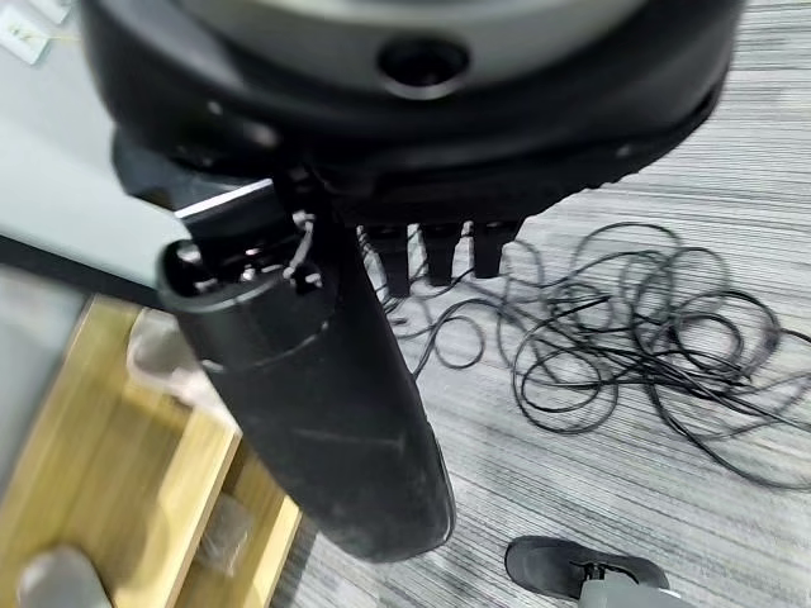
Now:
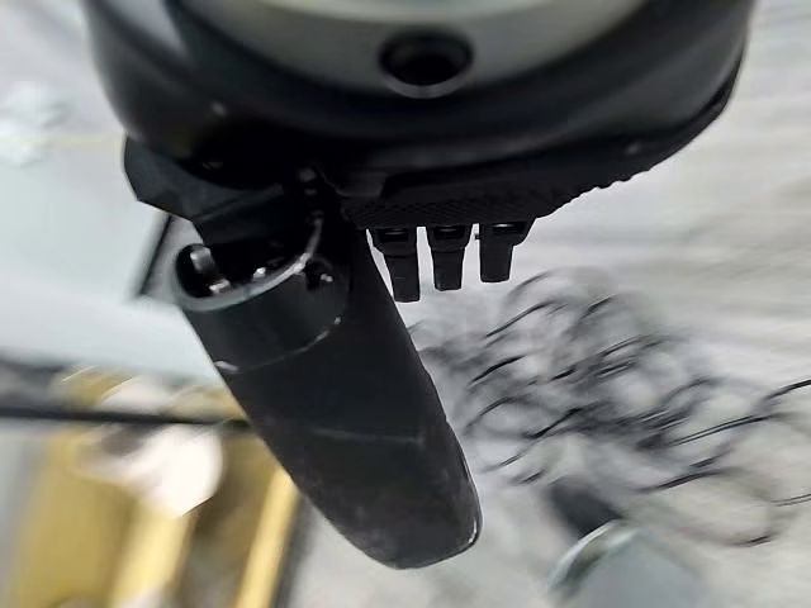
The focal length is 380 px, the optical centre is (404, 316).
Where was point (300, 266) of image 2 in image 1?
moved
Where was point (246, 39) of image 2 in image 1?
on the gripper
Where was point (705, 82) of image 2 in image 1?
on the gripper
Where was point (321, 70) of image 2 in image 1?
on the gripper
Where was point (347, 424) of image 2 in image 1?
on the gripper
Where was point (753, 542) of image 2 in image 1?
out of view
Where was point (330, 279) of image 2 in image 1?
on the gripper
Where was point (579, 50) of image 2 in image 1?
on the gripper
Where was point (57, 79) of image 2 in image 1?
out of view
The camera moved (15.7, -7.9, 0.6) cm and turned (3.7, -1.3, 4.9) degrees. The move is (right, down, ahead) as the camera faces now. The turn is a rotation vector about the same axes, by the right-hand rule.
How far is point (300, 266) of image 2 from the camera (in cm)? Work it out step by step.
In image 1: it moved, so can't triangulate
Estimated depth ≈ 5.6 cm
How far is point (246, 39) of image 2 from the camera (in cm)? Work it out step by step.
In image 1: it moves with the camera, so can't triangulate
Estimated depth ≈ 3.9 cm
